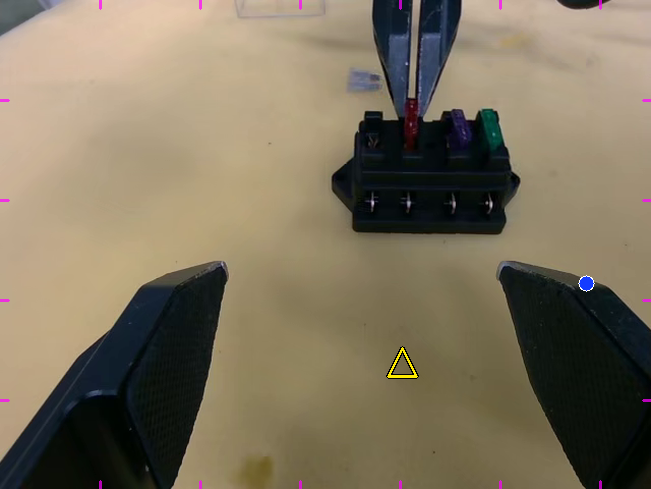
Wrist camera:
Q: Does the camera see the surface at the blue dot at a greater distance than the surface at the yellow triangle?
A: no
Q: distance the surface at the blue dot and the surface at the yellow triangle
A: That's roughly 6.3 cm.
